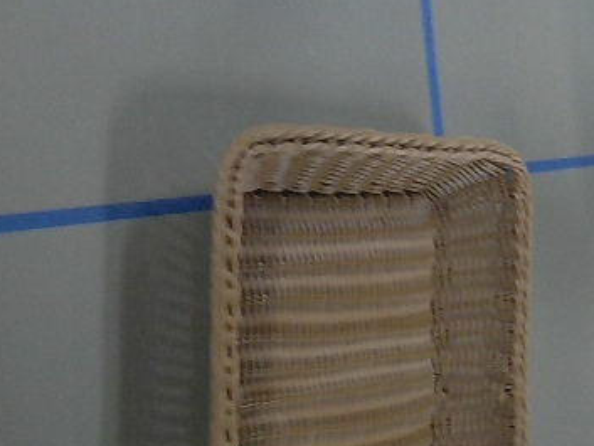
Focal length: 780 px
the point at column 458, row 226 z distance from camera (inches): 22.7
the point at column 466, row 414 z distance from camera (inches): 22.4
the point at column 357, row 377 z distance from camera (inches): 21.3
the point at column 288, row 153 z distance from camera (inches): 18.0
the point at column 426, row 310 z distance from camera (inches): 22.8
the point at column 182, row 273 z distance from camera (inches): 18.7
